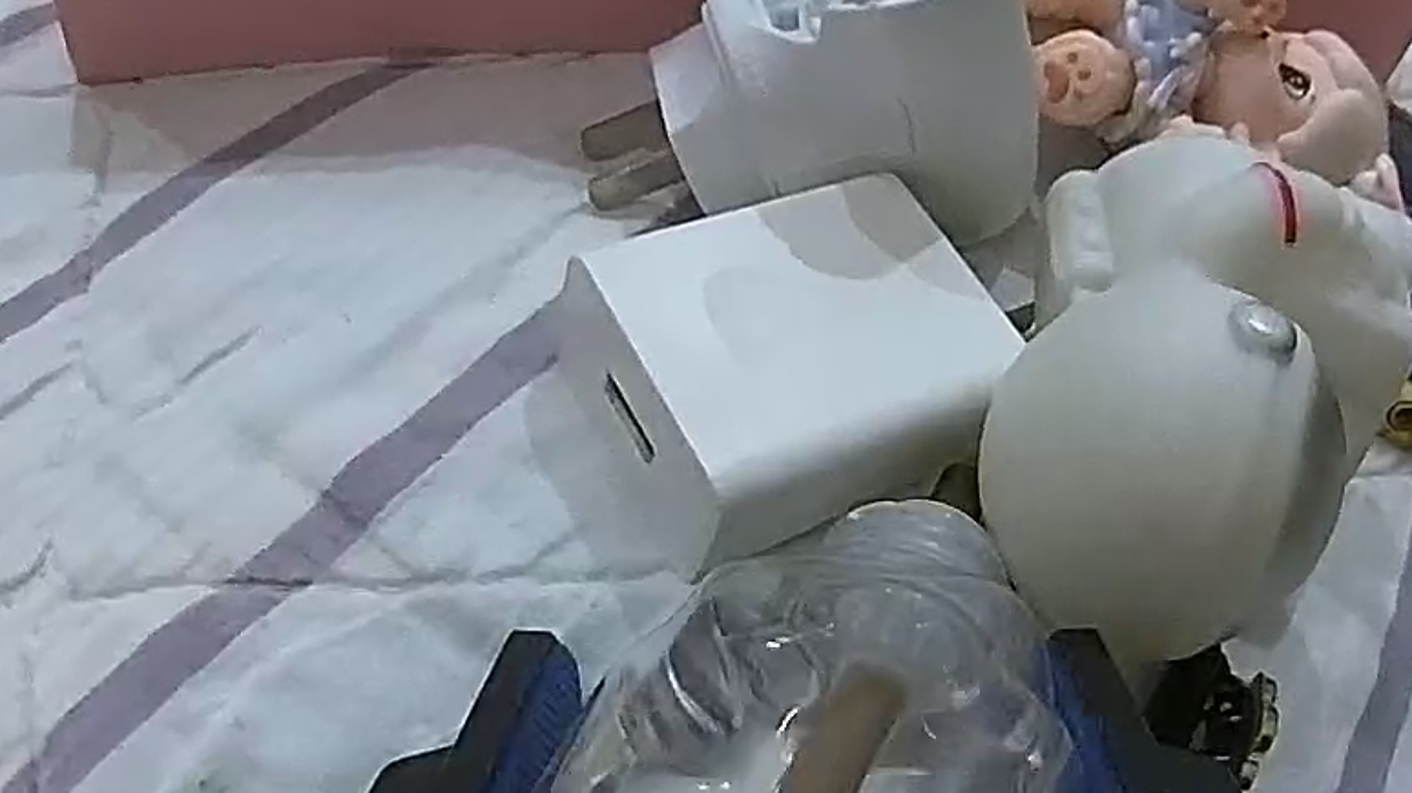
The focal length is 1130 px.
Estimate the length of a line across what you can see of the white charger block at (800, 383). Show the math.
Real size ≈ 4.1 cm
Endpoints: (738, 210), (846, 509)
Apparent size = sqrt((846 - 738)^2 + (509 - 210)^2) = 318 px
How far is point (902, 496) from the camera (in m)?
0.139
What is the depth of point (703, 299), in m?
0.135
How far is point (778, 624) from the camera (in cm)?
11.4
